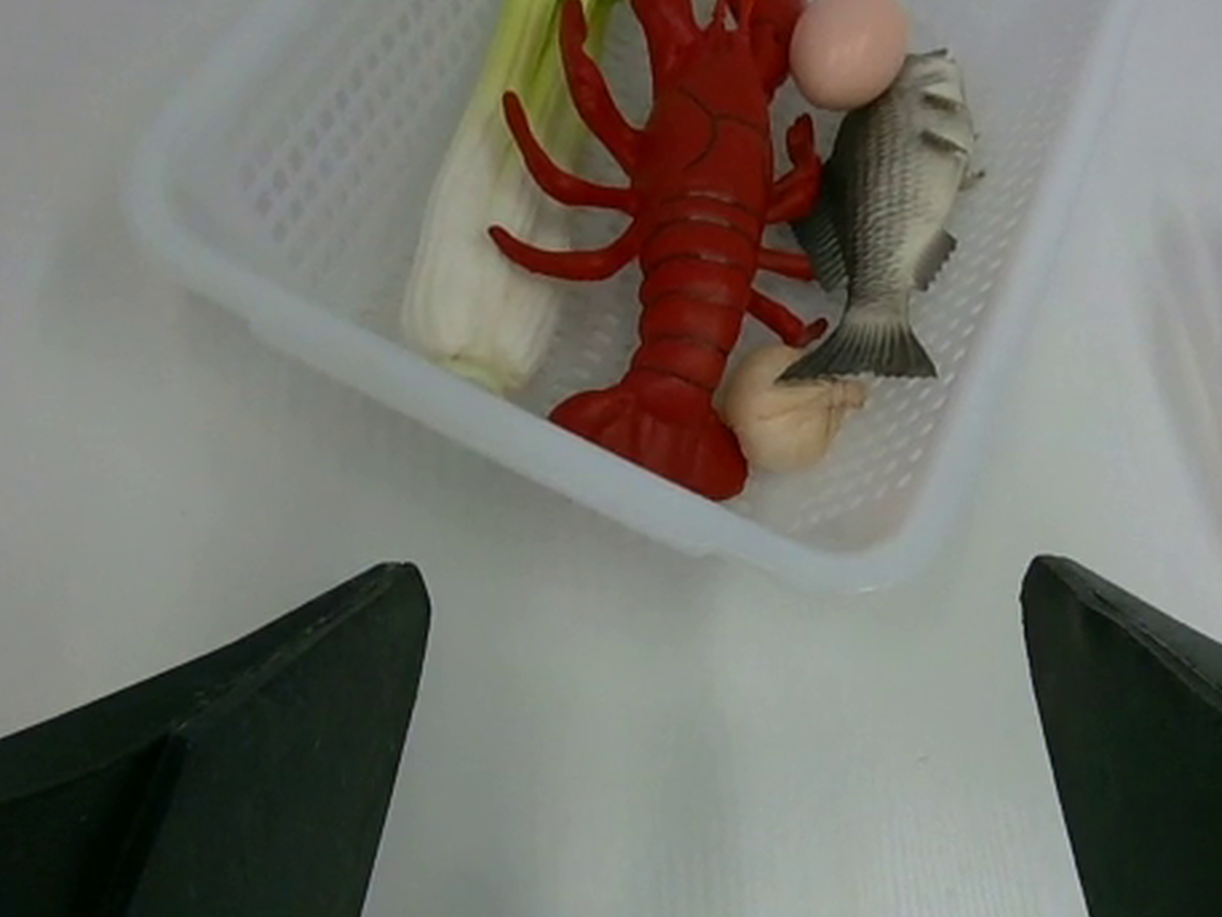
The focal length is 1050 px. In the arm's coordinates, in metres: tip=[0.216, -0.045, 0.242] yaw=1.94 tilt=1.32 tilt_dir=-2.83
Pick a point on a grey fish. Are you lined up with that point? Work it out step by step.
Grey fish: at (875, 239)
Spot straight below the gripper: (589, 793)
Error right in the image ≈ 0.093 m
Error up in the image ≈ 0.199 m
Image right, in the arm's axes = (cos(yaw), sin(yaw)) = (cos(1.94), sin(1.94)) = (-0.361, 0.933)
Image up, in the arm's axes = (-sin(yaw), cos(yaw)) = (-0.933, -0.361)
Move = error right * image right + error up * image up = 0.093 * (-0.361, 0.933) + 0.199 * (-0.933, -0.361) = (-0.219, 0.015) m
New position = tip + move = (0.216, -0.045) + (-0.219, 0.015) = (-0.003, -0.030) m
Length of the move = sqrt((-0.219)^2 + 0.015^2) = 0.220 m
Lined up (within 0.02 m)? 0.220 >= 0.02, so no
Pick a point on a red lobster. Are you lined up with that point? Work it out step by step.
Red lobster: at (704, 196)
Spot straight below the gripper: (589, 793)
Error right in the image ≈ 0.023 m
Error up in the image ≈ 0.195 m
Image right, in the arm's axes = (cos(yaw), sin(yaw)) = (cos(1.94), sin(1.94)) = (-0.361, 0.933)
Image up, in the arm's axes = (-sin(yaw), cos(yaw)) = (-0.933, -0.361)
Move = error right * image right + error up * image up = 0.023 * (-0.361, 0.933) + 0.195 * (-0.933, -0.361) = (-0.190, -0.049) m
New position = tip + move = (0.216, -0.045) + (-0.190, -0.049) = (0.026, -0.094) m
Length of the move = sqrt((-0.190)^2 + (-0.049)^2) = 0.196 m
Lined up (within 0.02 m)? 0.196 >= 0.02, so no
